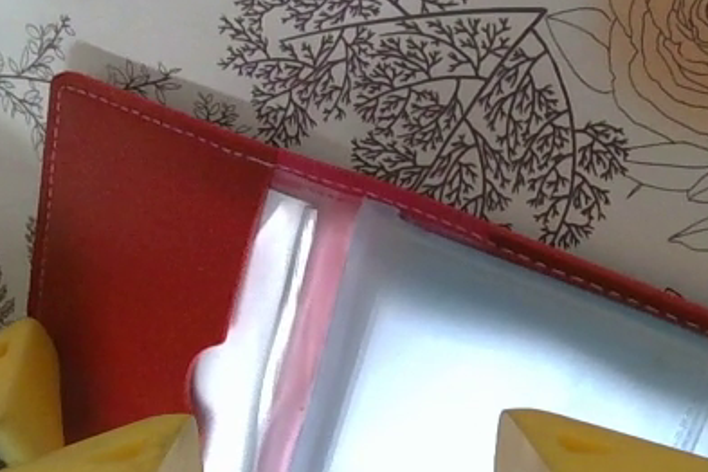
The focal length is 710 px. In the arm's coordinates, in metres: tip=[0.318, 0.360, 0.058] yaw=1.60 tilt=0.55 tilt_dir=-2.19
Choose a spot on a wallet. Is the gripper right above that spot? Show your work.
Wallet: pixel (344, 325)
Going straight down, the gripper lands at: (437, 352)
Error right in the picture ≈ -0.018 m
Error up in the picture ≈ 0.003 m
Picture right, in the arm's axes = (cos(yaw), sin(yaw)) = (cos(1.60), sin(1.60)) = (-0.029, 1.000)
Picture up, in the arm's axes = (-sin(yaw), cos(yaw)) = (-1.000, -0.029)
Move = error right × picture right + error up × picture up = -0.018 × (-0.029, 1.000) + 0.003 × (-1.000, -0.029) = (-0.002, -0.018) m
Goal = tip + move = (0.318, 0.360) + (-0.002, -0.018) = (0.316, 0.342) m
Distance to move = √((-0.002)² + (-0.018)²) = 0.018 m
Lined up (within 0.02 m)? 0.018 < 0.02, so yes
